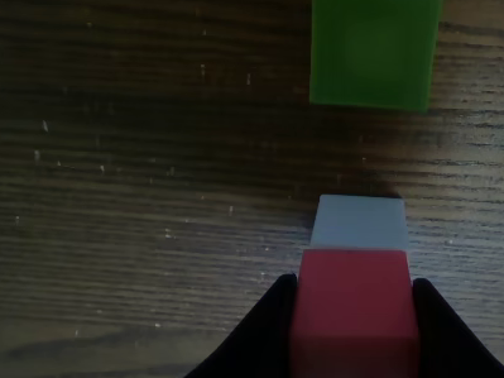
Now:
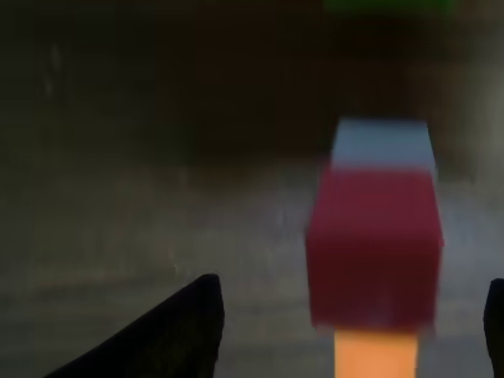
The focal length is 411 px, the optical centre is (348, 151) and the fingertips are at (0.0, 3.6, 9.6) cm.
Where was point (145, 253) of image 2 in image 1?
[125, 310]
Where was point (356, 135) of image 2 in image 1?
[336, 213]
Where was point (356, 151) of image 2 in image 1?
[336, 231]
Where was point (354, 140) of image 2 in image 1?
[334, 219]
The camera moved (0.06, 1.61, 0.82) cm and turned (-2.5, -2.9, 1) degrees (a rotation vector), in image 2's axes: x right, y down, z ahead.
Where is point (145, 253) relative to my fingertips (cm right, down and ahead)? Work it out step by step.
Same point in image 1: (125, 310)
Lens distortion: small
With the camera's turn undone = (125, 310) rotated by (2.5, 2.9, -1) degrees = (157, 290)
Disparity in y = 290 − 253 = 37 px
Pixels from centre = 290 − 151 = 139 px
Depth = (focal length × move down − pixels from centre × move ahead) / disparity = (411 × 1.61 − 139 × 0.82) / 37 = (661.71 − 113.98) / 37 = 547.73 / 37 = 14.8 cm
Right of the camera = (x − centre x) × depth / focal length = (145 − 348) × 14.8 / 411 = -7.3 cm
Down from the camera = (y − centre y) × depth / focal length = (253 − 151) × 14.8 / 411 = 3.7 cm
Offset = (right, down, depth) − fingertips = (-7.3, 3.7, 14.8) − (0.0, 3.6, 9.6) = (-7.3, 0.1, 5.2) cm
Between the fingers? no
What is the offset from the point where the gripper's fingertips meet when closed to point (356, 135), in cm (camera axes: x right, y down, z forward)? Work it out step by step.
Same point in image 1: (336, 213)
Lens distortion: small
With the camera's turn undone = (336, 213) rotated by (2.5, 2.9, -1) degrees = (358, 195)
Disparity in y = 195 − 135 = 60 px
Pixels from centre = 195 − 151 = 44 px
Depth = (focal length × move down − pixels from centre × move ahead) / disparity = (411 × 1.61 − 44 × 0.82) / 60 = (661.71 − 36.08) / 60 = 625.63 / 60 = 10.4 cm
Right of the camera = (x − centre x) × depth / focal length = (356 − 348) × 10.4 / 411 = 0.2 cm
Down from the camera = (y − centre y) × depth / focal length = (135 − 151) × 10.4 / 411 = -0.4 cm
Offset = (right, down, depth) − fingertips = (0.2, -0.4, 10.4) − (0.0, 3.6, 9.6) = (0.2, -4.0, 0.8) cm
Between the fingers? no
